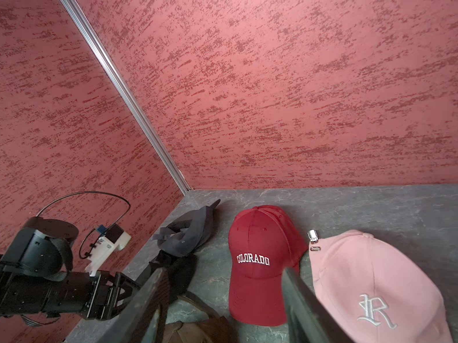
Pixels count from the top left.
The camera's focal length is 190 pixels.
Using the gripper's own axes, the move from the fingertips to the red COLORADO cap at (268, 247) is 94 millimeters right, 238 millimeters down and 243 millimeters forward.
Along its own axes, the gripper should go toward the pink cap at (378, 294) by 234 millimeters right and 205 millimeters down.
